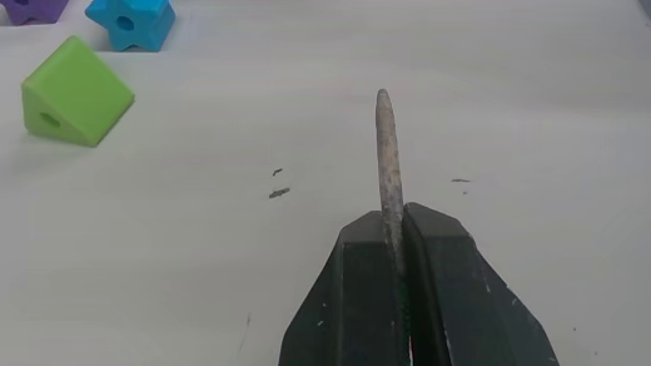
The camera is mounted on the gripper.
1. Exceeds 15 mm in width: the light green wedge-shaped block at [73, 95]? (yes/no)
Yes
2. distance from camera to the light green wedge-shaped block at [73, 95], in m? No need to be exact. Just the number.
0.18
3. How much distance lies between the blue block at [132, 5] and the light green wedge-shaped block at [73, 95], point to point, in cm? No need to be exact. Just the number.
5
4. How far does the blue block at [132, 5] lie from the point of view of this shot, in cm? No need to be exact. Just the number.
21
